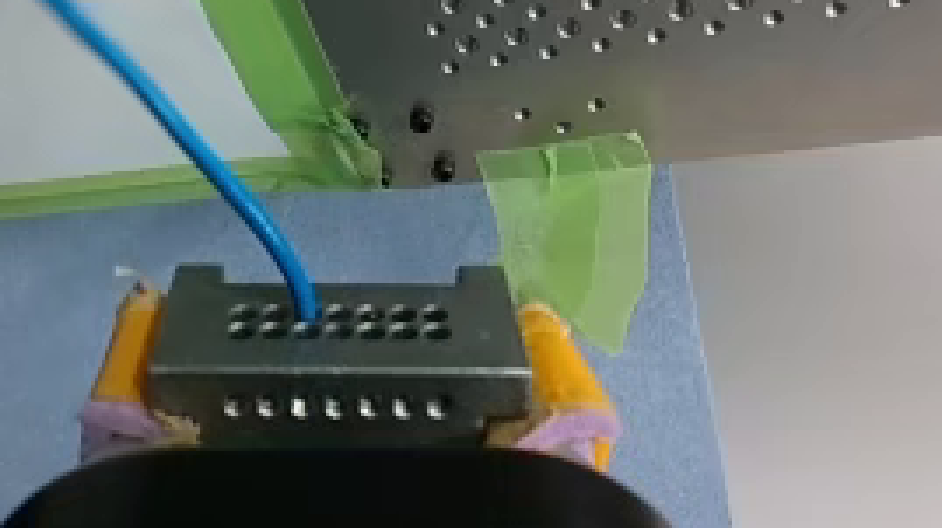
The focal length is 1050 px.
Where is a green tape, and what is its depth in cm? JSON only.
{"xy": [565, 190], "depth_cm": 46.3}
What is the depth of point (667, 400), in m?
0.627
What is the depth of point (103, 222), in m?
0.650
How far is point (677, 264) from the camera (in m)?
0.553
